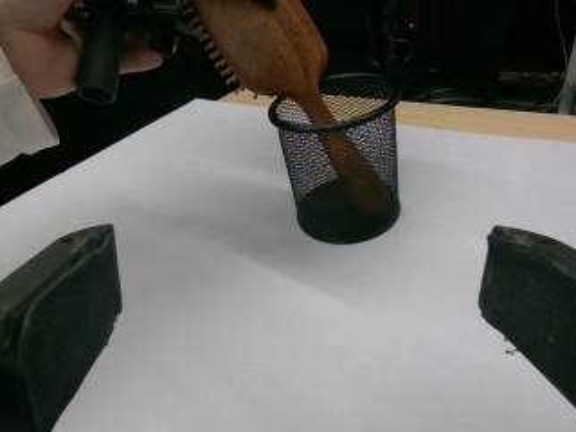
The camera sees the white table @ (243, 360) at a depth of 231 mm.
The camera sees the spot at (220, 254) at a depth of 312 mm.
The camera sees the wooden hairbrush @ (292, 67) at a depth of 275 mm.
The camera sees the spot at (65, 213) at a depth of 416 mm.
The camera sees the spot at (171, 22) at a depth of 284 mm.
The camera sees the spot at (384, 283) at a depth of 258 mm.
